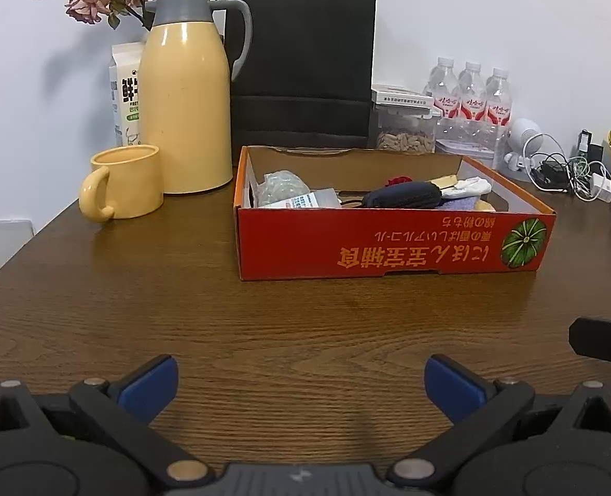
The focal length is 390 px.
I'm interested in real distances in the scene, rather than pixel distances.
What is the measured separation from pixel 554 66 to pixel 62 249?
39.03 inches

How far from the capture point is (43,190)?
79.7 cm

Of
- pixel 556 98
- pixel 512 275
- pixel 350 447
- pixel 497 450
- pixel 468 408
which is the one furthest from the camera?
pixel 556 98

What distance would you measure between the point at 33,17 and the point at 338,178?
79.6 centimetres

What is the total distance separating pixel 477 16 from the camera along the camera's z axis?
643 mm

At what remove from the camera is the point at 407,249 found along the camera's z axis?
0.344 metres

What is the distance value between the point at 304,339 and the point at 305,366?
0.090 feet

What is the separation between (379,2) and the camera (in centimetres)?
64.1

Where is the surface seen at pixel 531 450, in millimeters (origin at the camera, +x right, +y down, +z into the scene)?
(43, 38, 57)

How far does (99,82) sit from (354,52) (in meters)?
0.533

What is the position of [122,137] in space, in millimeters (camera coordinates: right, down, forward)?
(-303, -187, 577)

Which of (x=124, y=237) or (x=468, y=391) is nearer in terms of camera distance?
(x=468, y=391)

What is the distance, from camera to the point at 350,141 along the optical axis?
655 mm

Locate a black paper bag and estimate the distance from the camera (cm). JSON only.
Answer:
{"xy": [300, 67], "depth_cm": 60.6}

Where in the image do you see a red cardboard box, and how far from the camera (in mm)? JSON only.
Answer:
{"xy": [388, 248], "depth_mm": 341}

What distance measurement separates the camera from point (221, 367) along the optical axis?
249mm

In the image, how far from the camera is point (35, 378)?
0.715ft

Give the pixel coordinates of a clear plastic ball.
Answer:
[281,186]

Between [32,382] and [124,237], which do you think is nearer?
[32,382]

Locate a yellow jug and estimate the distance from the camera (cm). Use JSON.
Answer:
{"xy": [185, 93], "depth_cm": 47.8}

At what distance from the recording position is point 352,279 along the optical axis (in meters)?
0.353
